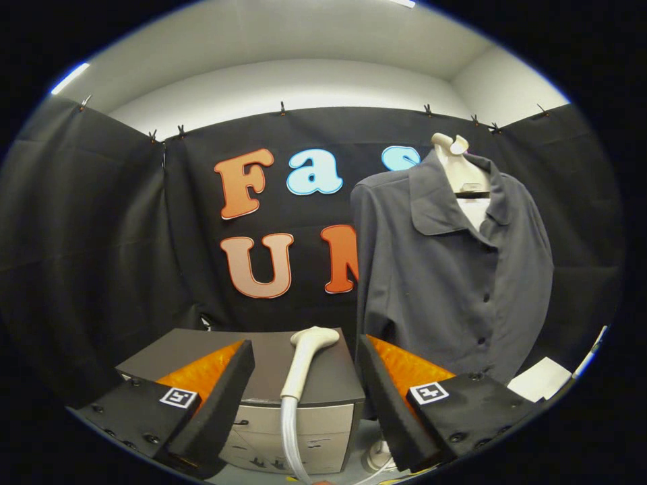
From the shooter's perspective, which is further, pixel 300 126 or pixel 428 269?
pixel 300 126

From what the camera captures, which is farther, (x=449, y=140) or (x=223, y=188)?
(x=223, y=188)

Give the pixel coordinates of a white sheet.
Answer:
[538, 379]

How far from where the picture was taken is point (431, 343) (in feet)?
0.893

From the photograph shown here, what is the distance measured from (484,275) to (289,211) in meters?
0.792

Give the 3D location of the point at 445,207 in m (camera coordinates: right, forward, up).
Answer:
(0.184, 0.286, 0.060)

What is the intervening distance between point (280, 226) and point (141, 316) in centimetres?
78.3

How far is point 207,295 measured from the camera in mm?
932

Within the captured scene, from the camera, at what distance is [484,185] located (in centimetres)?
30.8

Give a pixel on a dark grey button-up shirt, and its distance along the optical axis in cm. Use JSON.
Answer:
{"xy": [449, 276], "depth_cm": 28.2}

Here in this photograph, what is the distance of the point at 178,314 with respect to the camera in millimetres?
807

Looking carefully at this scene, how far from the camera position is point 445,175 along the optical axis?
0.296 metres

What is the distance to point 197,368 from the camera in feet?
0.278

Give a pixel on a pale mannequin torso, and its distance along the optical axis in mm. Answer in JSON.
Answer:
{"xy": [463, 176], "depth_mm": 314}

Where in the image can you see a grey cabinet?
(335, 384)

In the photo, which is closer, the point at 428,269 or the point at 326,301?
the point at 428,269

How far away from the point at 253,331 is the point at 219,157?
100.0 centimetres

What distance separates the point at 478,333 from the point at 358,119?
107.5cm

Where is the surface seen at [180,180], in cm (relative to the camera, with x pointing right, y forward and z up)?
(-69.5, 85.2, 35.7)

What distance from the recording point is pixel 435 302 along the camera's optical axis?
0.917ft

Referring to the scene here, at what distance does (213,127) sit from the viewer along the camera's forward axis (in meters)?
0.849
